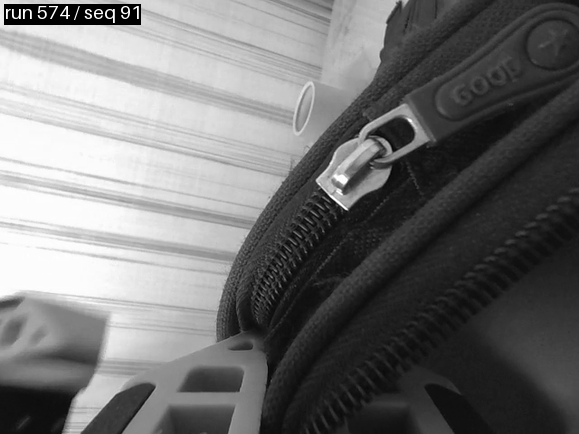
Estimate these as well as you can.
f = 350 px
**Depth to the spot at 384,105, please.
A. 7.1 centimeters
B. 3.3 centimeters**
A

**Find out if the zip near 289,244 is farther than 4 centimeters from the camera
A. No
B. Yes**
B

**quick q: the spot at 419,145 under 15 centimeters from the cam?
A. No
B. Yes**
B

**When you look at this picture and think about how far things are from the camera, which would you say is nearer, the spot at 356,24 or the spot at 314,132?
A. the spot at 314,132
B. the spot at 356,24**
A

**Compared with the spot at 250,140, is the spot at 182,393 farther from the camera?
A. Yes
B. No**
B

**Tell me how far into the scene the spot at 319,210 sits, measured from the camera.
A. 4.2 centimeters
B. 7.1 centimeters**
B

